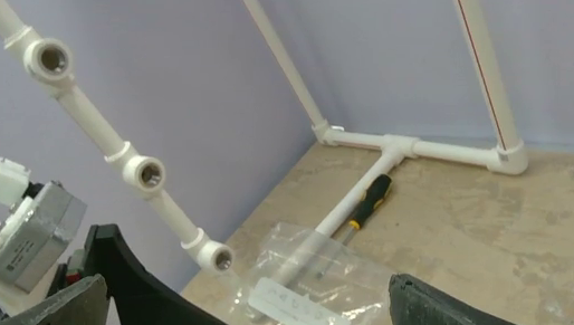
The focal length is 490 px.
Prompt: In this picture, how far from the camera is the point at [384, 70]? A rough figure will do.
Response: It's 84 centimetres away.

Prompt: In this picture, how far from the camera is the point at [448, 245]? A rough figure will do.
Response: It's 64 centimetres away.

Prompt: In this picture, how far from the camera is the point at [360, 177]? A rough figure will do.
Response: It's 84 centimetres away.

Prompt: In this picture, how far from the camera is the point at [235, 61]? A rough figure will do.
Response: It's 89 centimetres away.

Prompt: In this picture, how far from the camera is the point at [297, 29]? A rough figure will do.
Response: It's 91 centimetres away.

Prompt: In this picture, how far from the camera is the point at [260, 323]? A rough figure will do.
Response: It's 59 centimetres away.

